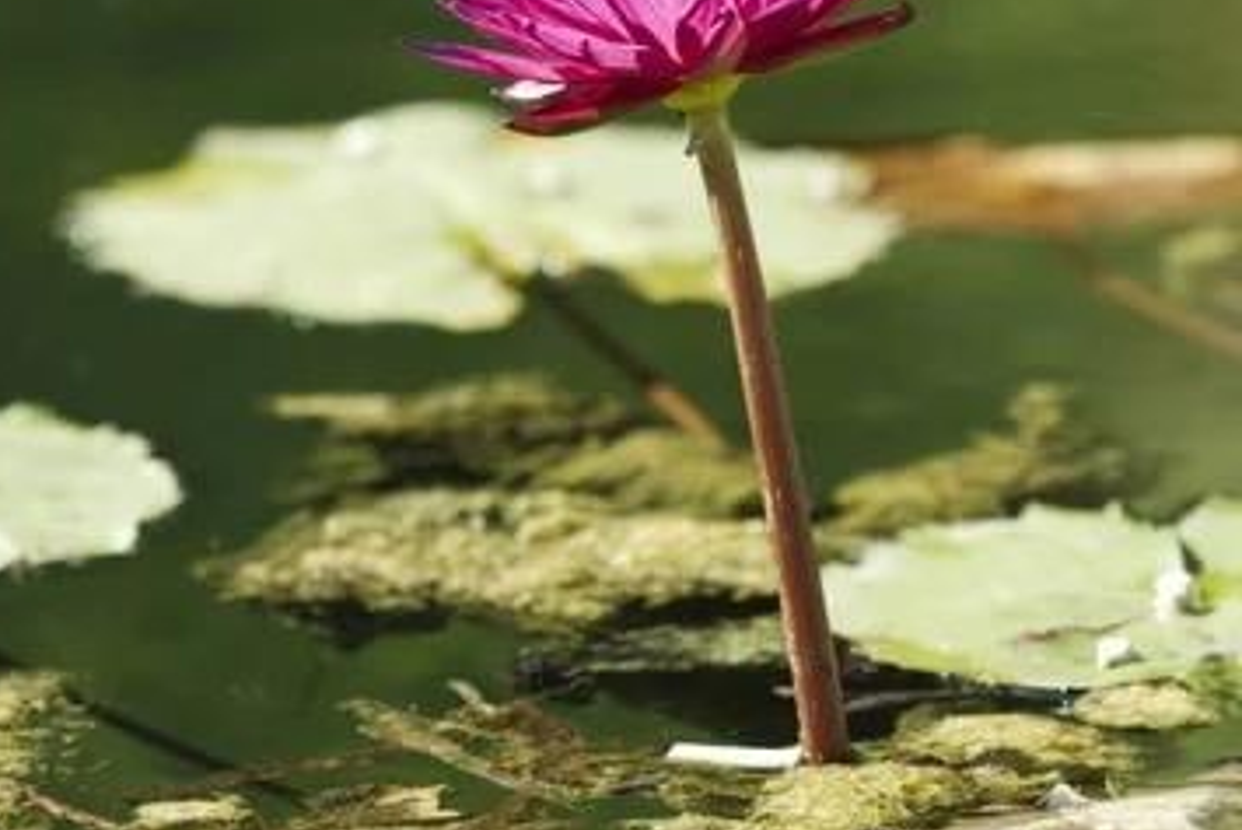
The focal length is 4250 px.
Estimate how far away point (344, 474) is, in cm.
120.1
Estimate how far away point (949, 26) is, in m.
1.693
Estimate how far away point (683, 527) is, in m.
1.146
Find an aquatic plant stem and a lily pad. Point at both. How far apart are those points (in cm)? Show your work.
Aquatic plant stem: at (771, 446), depth ≈ 93.7 cm
Lily pad: at (460, 215), depth ≈ 137.3 cm
Offset across the image ≈ 12.8 cm
Depth offset = 137.3 - 93.7 = 43.6 cm
Distance = √(offset across the image² + depth offset²) = √(12.8² + 43.6²) = 45.4 cm
